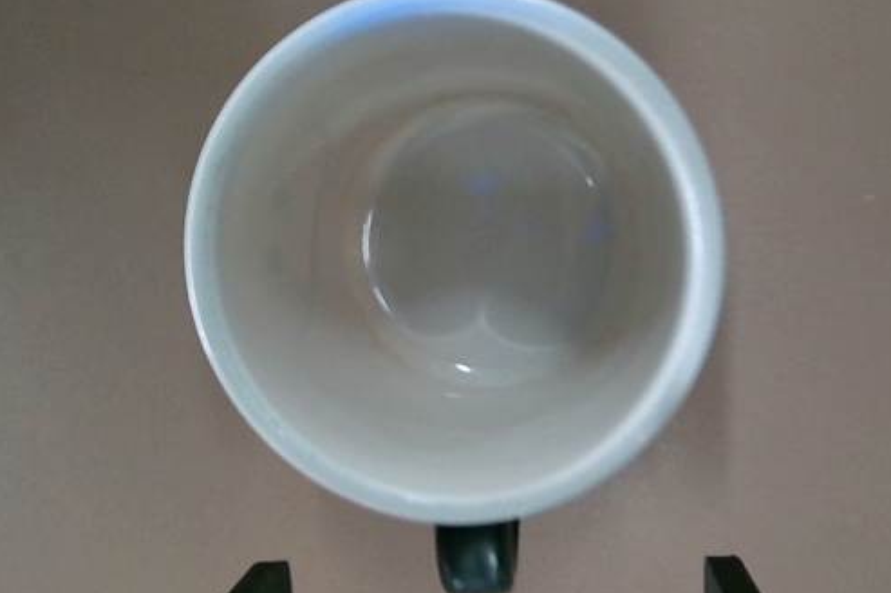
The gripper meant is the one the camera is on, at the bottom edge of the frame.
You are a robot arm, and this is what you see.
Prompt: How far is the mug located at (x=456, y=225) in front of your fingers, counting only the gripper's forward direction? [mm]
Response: 54 mm

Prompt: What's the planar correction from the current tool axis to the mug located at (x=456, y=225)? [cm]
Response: left: 1.5 cm and up: 8.0 cm

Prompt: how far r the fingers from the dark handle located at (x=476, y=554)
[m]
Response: 0.013 m

